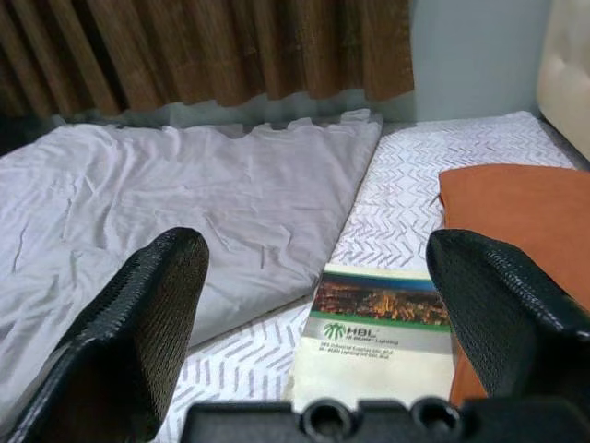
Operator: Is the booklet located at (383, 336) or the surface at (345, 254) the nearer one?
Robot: the booklet located at (383, 336)
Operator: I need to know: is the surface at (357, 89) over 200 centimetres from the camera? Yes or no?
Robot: no
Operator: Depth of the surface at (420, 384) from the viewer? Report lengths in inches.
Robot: about 14.7 inches
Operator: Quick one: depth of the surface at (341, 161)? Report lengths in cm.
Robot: about 84.5 centimetres
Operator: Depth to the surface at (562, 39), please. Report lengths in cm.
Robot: about 74.8 centimetres
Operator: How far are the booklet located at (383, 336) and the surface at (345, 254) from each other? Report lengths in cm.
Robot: about 17.6 centimetres
